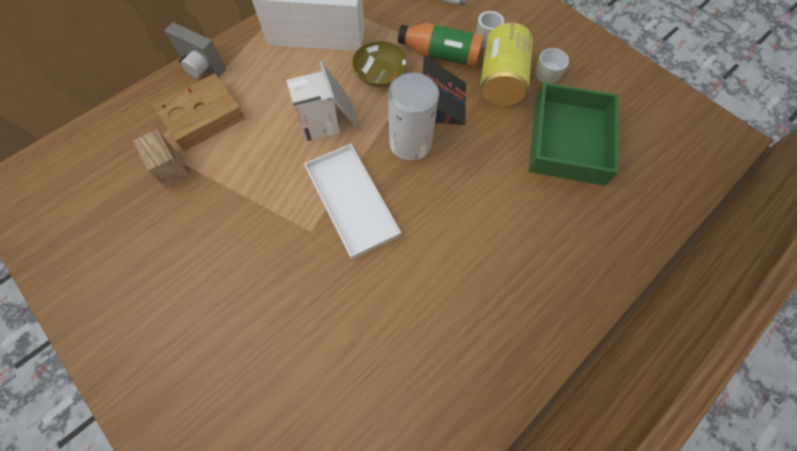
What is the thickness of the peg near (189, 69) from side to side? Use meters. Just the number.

0.03

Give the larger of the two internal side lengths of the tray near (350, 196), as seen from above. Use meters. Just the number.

0.16

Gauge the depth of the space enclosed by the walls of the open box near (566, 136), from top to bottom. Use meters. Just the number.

0.03

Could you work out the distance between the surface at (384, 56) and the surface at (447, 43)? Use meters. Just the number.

0.11

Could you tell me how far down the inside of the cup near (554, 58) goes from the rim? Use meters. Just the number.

0.03

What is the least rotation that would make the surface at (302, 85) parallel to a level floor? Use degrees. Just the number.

0

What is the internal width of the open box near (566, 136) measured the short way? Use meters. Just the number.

0.11

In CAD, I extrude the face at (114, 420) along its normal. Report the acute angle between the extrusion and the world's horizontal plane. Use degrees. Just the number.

90

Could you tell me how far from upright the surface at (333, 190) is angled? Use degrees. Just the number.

90

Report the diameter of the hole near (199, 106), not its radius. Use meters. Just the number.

0.02

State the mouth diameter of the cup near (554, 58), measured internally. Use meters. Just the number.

0.04

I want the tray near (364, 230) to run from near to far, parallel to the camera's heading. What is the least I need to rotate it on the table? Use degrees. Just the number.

29

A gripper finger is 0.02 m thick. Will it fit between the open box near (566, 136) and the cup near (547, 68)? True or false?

true

